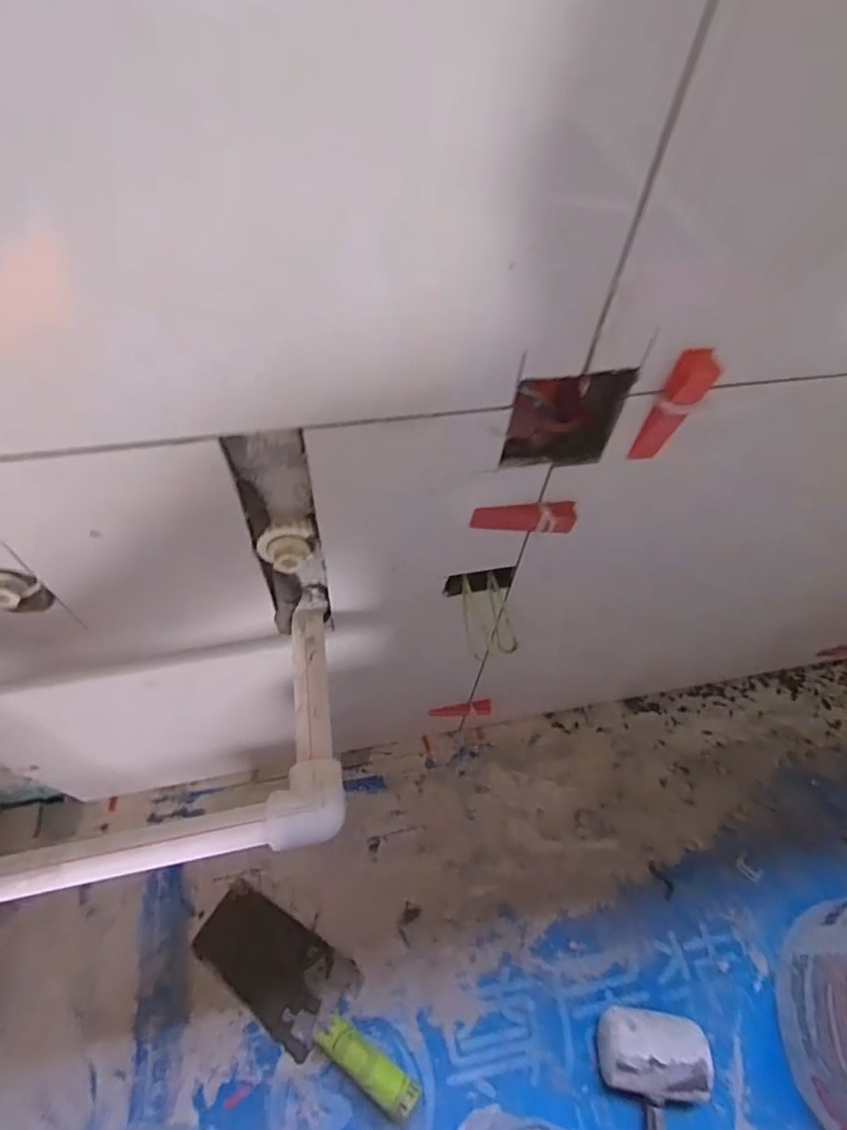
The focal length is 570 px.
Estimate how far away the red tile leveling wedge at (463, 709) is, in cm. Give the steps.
Endpoints: (428, 711), (491, 709)
True size ≈ 8.1 cm
Apparent size = sqrt((491 - 428)^2 + (711 - 709)^2) = 63 px
Depth = focal length * true size / apparent size = 570 * 8.1 / 63 = 73.3 cm
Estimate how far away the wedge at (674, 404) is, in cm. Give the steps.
Endpoints: (708, 347), (648, 459)
True size ≈ 7.5 cm
Apparent size = sqrt((708 - 648)^2 + (459 - 347)^2) = 127 px
Depth = focal length * true size / apparent size = 570 * 7.5 / 127 = 33.7 cm
